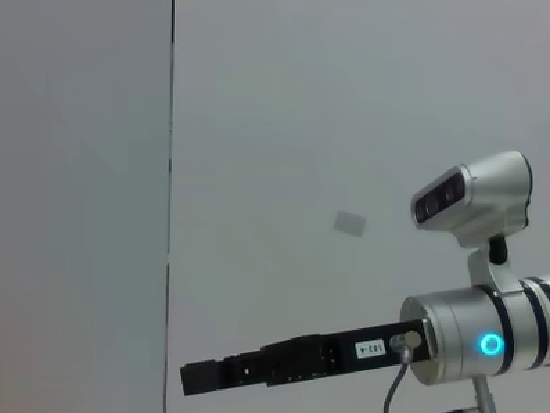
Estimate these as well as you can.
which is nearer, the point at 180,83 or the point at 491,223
point at 491,223
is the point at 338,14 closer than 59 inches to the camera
yes
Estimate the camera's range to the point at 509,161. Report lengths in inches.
21.2
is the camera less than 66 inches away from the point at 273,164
yes
